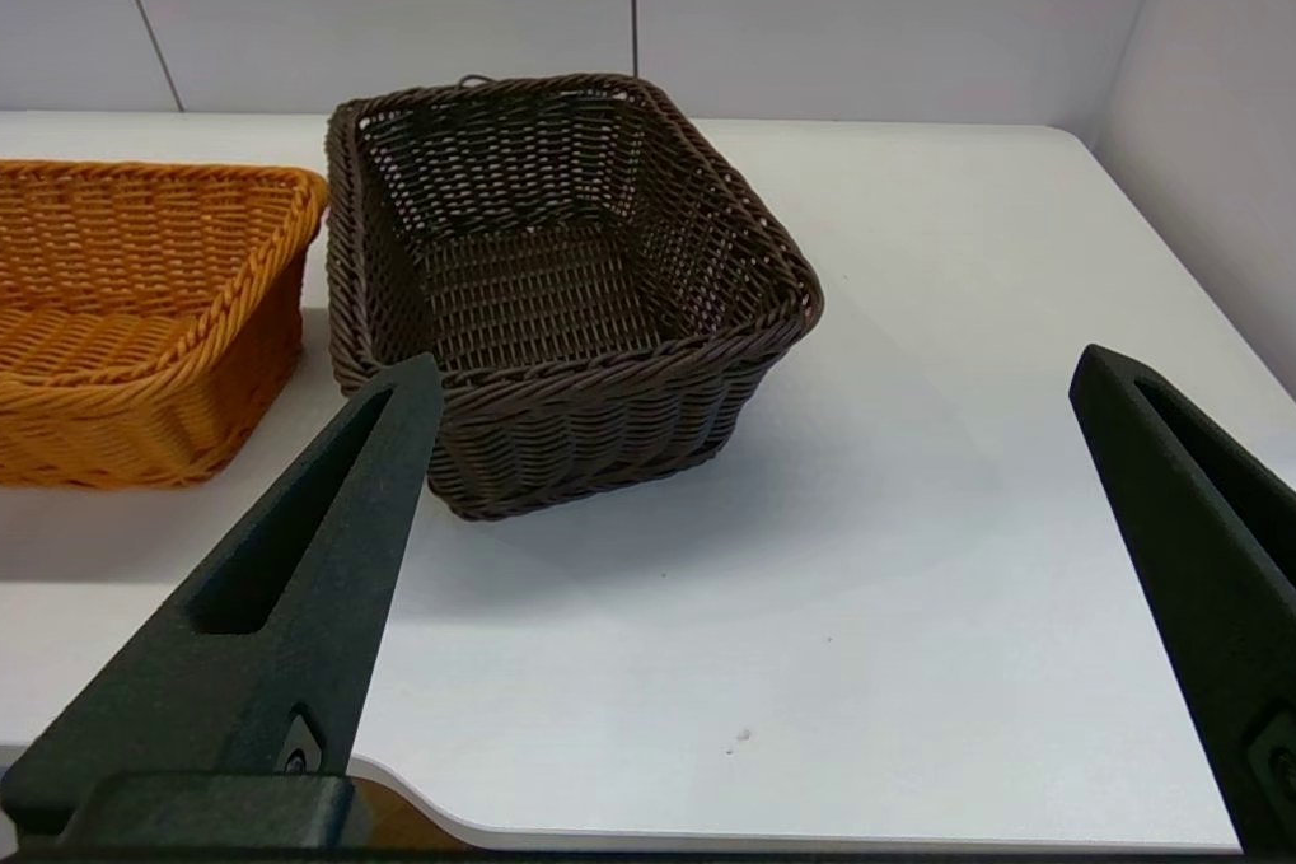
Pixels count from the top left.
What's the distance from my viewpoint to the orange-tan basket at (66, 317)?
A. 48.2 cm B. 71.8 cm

A

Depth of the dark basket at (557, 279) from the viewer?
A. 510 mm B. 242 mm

A

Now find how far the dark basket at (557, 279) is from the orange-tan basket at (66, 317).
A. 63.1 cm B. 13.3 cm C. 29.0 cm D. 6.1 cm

C

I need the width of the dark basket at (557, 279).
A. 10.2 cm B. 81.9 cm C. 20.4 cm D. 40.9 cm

C

